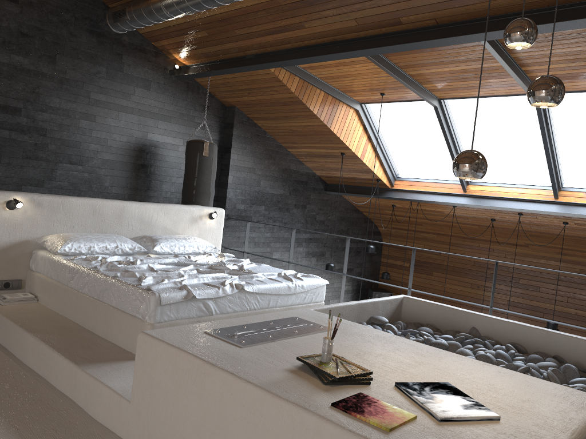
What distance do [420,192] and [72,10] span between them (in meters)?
5.66

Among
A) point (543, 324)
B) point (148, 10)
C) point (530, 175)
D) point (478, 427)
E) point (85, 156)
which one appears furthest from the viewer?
point (543, 324)

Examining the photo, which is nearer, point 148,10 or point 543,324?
point 148,10

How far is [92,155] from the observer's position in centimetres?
636

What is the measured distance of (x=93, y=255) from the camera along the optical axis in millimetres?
4309

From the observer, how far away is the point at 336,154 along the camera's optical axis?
8147 mm

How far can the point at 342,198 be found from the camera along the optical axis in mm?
10038

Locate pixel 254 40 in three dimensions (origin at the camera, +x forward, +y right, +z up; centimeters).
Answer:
(586, -44, 206)

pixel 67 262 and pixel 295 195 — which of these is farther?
pixel 295 195

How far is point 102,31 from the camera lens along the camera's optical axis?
20.6 ft

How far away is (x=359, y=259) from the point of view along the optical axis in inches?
421

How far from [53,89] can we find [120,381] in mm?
4333

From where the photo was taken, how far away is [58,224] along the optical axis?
184 inches

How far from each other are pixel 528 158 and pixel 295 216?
12.8 ft

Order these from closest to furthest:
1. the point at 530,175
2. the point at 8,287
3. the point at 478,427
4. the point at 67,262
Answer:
the point at 478,427 < the point at 67,262 < the point at 8,287 < the point at 530,175

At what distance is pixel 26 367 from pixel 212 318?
4.19ft

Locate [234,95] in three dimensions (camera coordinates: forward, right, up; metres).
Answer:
(7.44, -0.86, 1.81)

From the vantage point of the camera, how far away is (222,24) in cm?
578

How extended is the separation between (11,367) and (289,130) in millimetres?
5445

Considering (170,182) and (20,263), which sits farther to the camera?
(170,182)

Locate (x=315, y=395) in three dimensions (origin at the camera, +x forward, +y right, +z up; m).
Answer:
(1.94, 0.08, -0.68)

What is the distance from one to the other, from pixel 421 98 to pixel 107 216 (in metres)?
4.17

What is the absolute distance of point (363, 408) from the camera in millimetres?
1839
